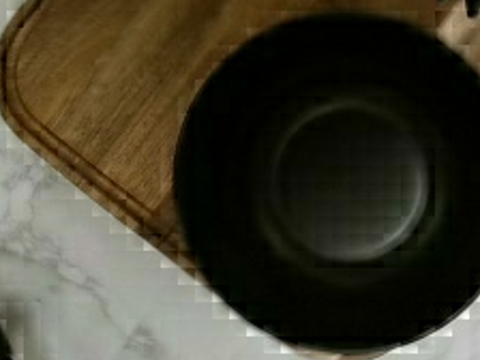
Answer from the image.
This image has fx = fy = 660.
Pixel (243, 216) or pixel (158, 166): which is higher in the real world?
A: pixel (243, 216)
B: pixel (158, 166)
A
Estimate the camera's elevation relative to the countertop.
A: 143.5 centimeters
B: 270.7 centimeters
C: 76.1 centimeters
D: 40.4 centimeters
D
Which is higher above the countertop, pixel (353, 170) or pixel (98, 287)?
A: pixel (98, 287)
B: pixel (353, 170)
B
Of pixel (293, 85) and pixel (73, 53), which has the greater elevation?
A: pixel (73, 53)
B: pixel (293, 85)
B
